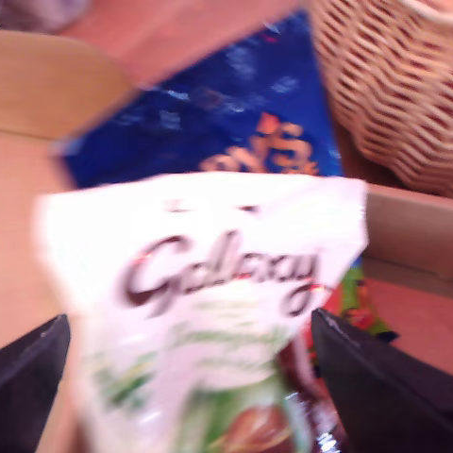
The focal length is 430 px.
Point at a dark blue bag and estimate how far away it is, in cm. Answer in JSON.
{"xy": [244, 131], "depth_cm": 15.1}
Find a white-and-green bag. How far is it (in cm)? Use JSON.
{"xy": [196, 310], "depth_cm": 13.4}
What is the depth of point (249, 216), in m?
0.141
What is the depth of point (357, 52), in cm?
17.9
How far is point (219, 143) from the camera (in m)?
0.152
